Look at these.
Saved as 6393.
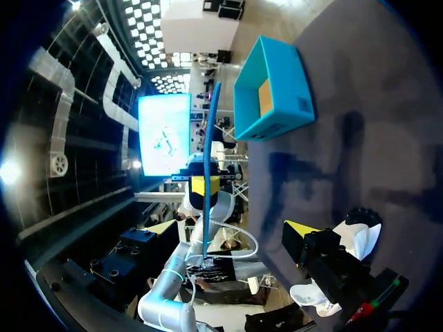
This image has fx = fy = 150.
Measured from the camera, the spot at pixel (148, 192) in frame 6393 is 564 cm away.
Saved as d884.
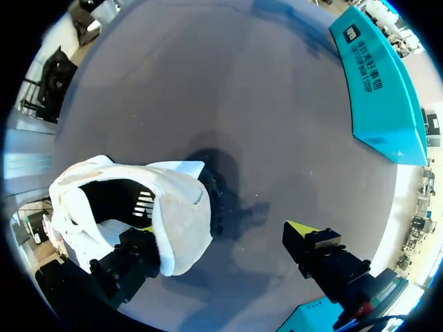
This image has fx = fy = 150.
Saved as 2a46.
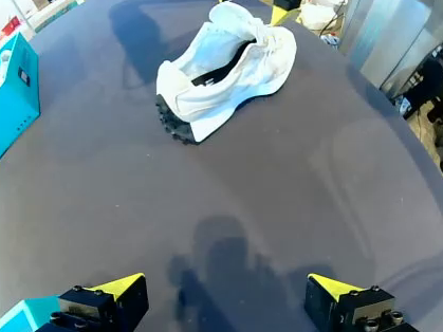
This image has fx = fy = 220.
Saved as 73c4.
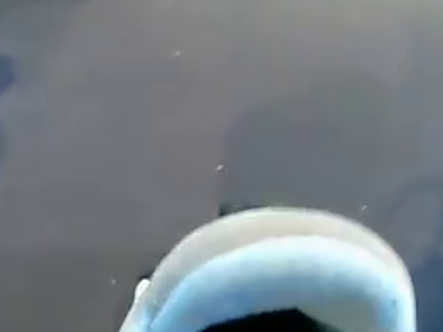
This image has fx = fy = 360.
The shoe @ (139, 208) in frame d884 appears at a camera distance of 13 cm.
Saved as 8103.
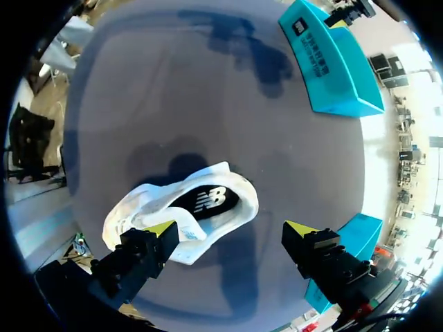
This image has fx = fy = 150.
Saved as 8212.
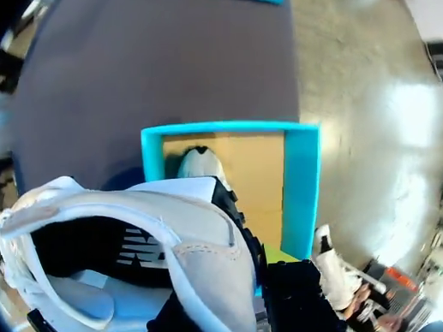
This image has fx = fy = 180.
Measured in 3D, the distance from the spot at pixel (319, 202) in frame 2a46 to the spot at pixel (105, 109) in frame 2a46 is 40 cm.
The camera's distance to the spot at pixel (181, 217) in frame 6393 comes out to 340 cm.
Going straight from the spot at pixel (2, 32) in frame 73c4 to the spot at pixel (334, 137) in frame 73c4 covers 26 cm.
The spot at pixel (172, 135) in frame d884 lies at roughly 17 cm from the camera.
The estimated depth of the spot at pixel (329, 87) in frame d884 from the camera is 19 cm.
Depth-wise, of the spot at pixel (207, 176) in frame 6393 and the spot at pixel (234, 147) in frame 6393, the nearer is the spot at pixel (207, 176) in frame 6393.
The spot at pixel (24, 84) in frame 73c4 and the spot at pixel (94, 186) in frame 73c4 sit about 10 cm from each other.
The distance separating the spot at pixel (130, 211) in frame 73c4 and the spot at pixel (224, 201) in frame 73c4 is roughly 5 cm.
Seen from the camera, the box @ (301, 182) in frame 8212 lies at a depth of 36 cm.
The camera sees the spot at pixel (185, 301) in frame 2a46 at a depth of 25 cm.
